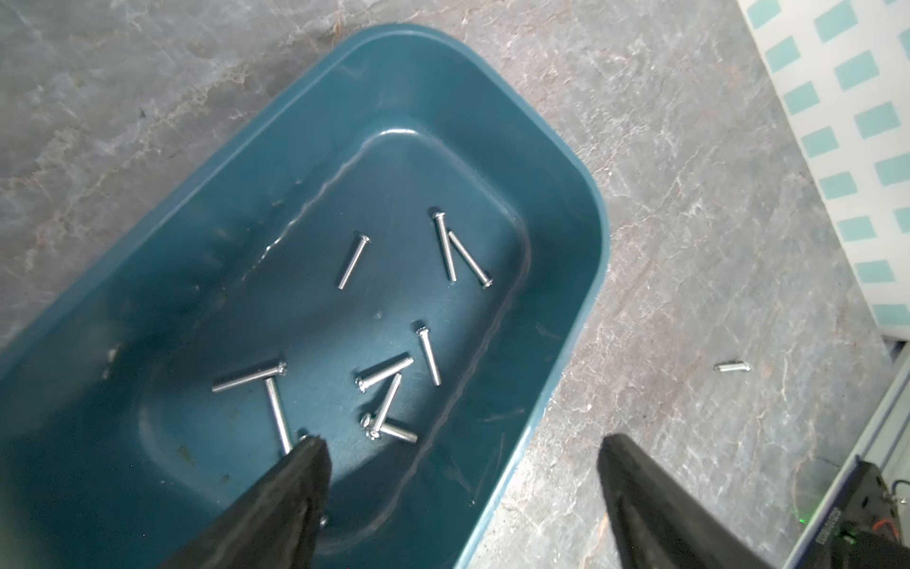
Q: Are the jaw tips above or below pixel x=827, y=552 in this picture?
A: Above
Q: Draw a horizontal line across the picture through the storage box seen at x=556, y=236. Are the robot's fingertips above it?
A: No
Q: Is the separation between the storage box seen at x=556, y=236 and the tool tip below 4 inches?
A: No
